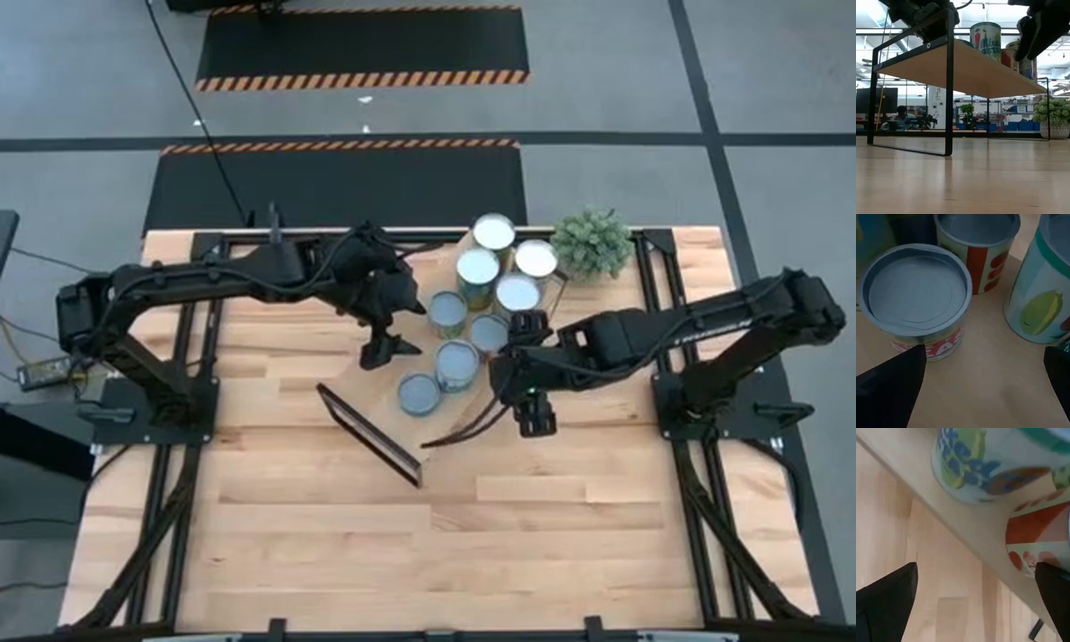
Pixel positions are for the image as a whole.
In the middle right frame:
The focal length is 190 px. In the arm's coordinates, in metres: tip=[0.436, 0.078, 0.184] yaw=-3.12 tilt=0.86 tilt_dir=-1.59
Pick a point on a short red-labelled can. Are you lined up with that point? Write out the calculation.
Short red-labelled can: pixel (916, 297)
Going straight down, the gripper lands at: (983, 373)
Gap right in the picture ≈ -0.042 m
Gap up in the picture ≈ 0.029 m
Picture right, in the arm's axes = (cos(yaw), sin(yaw)) = (cos(-3.12), sin(-3.12)) = (-1.000, -0.022)
Picture up, in the arm's axes = (-sin(yaw), cos(yaw)) = (0.022, -1.000)
Move = gap right · picture right + gap up · picture up = -0.042 · (-1.000, -0.022) + 0.029 · (0.022, -1.000) = (0.043, -0.028) m
Goal = tip + move = (0.436, 0.078) + (0.043, -0.028) = (0.479, 0.050) m
Distance to move = √(0.043² + (-0.028)²) = 0.051 m
Lined up (within 0.02 m)? 0.051 ≥ 0.02, so no
